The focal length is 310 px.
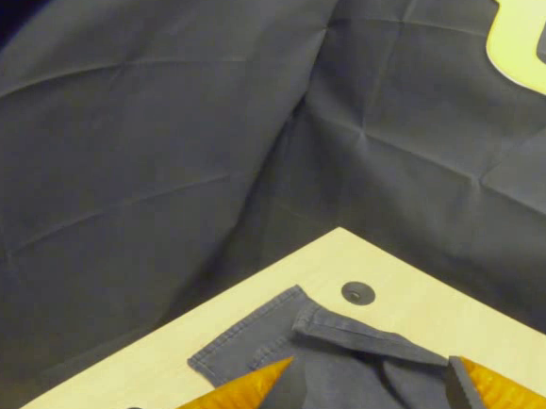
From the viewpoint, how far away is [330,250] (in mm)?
619

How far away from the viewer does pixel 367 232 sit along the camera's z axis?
92.1 cm

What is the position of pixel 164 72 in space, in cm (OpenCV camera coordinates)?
(-34.4, -42.1, 75.1)

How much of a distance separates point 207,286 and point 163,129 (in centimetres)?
77.9

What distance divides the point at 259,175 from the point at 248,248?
38.0 centimetres

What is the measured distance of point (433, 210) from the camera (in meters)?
0.710

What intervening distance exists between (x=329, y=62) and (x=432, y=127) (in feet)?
1.632

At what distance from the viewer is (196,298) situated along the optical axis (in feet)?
4.149

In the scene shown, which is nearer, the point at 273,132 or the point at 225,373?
the point at 225,373

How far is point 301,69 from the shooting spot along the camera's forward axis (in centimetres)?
102.8

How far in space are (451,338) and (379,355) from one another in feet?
0.547

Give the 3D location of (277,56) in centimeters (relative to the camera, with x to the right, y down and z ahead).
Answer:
(-3.1, -57.7, 93.7)

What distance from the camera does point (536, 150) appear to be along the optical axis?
0.466 m

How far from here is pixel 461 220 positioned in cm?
64.3

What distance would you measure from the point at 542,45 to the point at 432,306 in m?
0.717

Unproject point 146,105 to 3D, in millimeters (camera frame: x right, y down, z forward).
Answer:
(-386, -319, 773)

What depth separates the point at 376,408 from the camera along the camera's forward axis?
0.275 meters

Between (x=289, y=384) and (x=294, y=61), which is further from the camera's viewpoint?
(x=294, y=61)

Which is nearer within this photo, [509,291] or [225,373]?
[225,373]

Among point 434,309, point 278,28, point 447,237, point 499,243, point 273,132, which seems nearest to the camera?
point 434,309

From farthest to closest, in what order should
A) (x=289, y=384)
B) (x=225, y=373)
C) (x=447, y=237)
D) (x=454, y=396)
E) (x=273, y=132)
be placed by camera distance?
(x=273, y=132) → (x=447, y=237) → (x=225, y=373) → (x=289, y=384) → (x=454, y=396)

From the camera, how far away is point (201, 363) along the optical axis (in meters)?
0.360

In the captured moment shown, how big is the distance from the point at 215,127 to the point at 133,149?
0.934 feet
